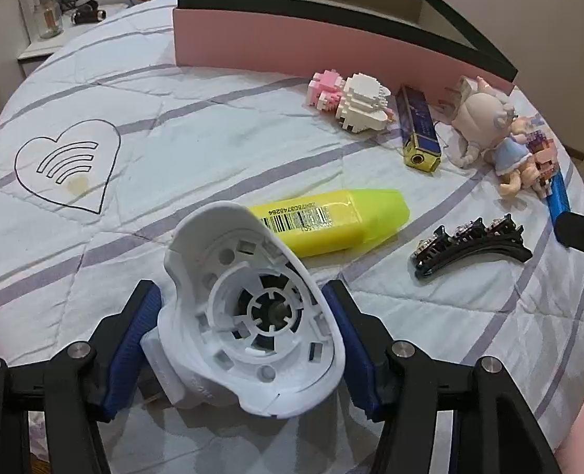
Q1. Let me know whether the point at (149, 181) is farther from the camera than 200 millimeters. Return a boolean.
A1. False

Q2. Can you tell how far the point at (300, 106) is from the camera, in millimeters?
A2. 192 millimeters

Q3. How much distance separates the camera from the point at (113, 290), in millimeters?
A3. 110 millimeters

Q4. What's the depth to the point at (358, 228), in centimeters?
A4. 13.5 centimeters

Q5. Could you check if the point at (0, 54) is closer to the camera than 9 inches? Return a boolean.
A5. False

